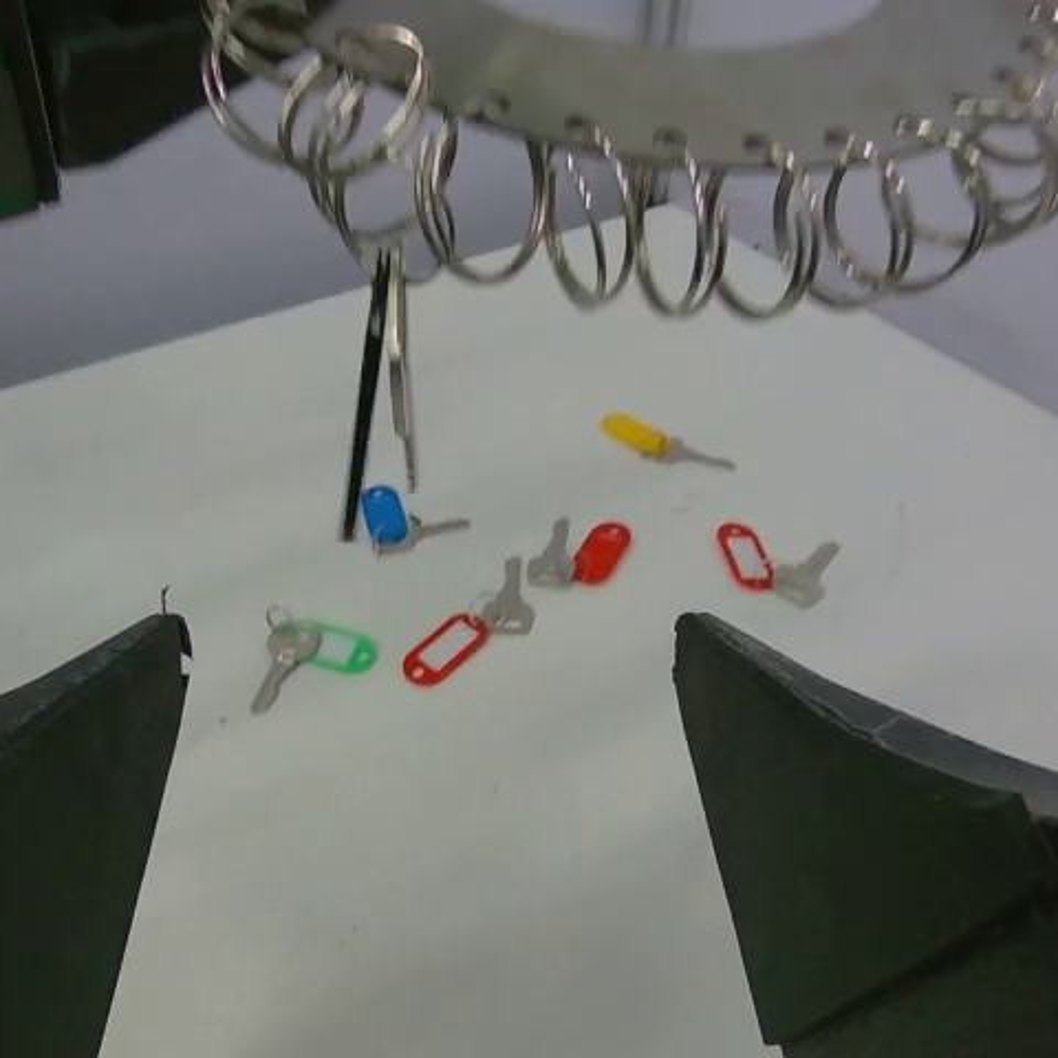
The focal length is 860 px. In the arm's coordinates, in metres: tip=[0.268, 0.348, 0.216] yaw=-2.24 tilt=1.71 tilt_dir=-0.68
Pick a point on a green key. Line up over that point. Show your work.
Green key: pixel (327, 649)
Where the gripper would land: (452, 1031)
Error right in the picture ≈ -0.058 m
Error up in the picture ≈ 0.170 m
Picture right, in the arm's axes = (cos(yaw), sin(yaw)) = (cos(-2.24), sin(-2.24)) = (-0.620, -0.784)
Picture up, in the arm's axes = (-sin(yaw), cos(yaw)) = (0.784, -0.620)
Move = error right * picture right + error up * picture up = -0.058 * (-0.620, -0.784) + 0.170 * (0.784, -0.620) = (0.169, -0.060) m
Goal = tip + move = (0.268, 0.348) + (0.169, -0.060) = (0.437, 0.288) m
Distance to move = sqrt(0.169^2 + (-0.060)^2) = 0.179 m
Lined up before moving (within 0.02 m)? 0.179 >= 0.02, so no
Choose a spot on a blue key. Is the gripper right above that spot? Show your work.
Blue key: pixel (380, 519)
Where the gripper would land: (452, 1031)
Error right in the picture ≈ -0.036 m
Error up in the picture ≈ 0.256 m
Picture right, in the arm's axes = (cos(yaw), sin(yaw)) = (cos(-2.24), sin(-2.24)) = (-0.620, -0.784)
Picture up, in the arm's axes = (-sin(yaw), cos(yaw)) = (0.784, -0.620)
Move = error right * picture right + error up * picture up = -0.036 * (-0.620, -0.784) + 0.256 * (0.784, -0.620) = (0.223, -0.130) m
Goal = tip + move = (0.268, 0.348) + (0.223, -0.130) = (0.491, 0.218) m
Distance to move = sqrt(0.223^2 + (-0.130)^2) = 0.258 m
Lined up (within 0.02 m)? 0.258 >= 0.02, so no
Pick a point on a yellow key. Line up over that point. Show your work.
Yellow key: pixel (629, 433)
Where the gripper would land: (452, 1031)
Error right in the picture ≈ 0.115 m
Error up in the picture ≈ 0.329 m
Picture right, in the arm's axes = (cos(yaw), sin(yaw)) = (cos(-2.24), sin(-2.24)) = (-0.620, -0.784)
Picture up, in the arm's axes = (-sin(yaw), cos(yaw)) = (0.784, -0.620)
Move = error right * picture right + error up * picture up = 0.115 * (-0.620, -0.784) + 0.329 * (0.784, -0.620) = (0.187, -0.294) m
Goal = tip + move = (0.268, 0.348) + (0.187, -0.294) = (0.455, 0.054) m
Distance to move = sqrt(0.187^2 + (-0.294)^2) = 0.348 m
Lined up before moving (within 0.02 m)? 0.348 >= 0.02, so no
